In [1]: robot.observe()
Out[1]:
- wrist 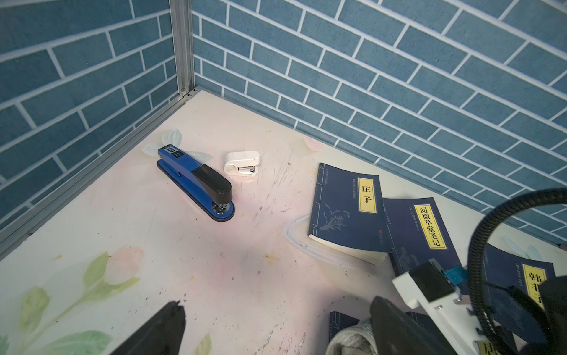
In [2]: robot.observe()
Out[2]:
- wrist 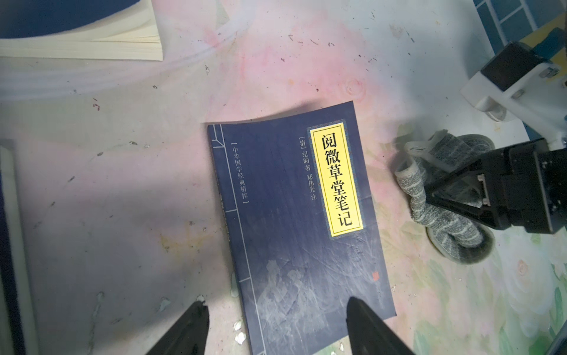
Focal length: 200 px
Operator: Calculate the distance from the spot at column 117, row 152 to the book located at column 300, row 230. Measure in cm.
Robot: I'd say 14.7 cm.
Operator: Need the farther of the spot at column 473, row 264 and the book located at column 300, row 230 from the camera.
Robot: The spot at column 473, row 264, it's more distant.
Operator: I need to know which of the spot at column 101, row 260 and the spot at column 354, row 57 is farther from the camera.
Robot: The farther one is the spot at column 354, row 57.
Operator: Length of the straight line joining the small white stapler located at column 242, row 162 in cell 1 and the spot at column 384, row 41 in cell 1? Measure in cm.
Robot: Around 35.1 cm.
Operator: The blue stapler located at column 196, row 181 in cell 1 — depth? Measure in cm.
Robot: Approximately 29.8 cm.
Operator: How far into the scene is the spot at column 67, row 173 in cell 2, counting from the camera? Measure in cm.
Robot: 12.9 cm or so.
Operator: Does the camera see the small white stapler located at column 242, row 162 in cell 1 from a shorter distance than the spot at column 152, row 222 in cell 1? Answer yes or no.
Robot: No.
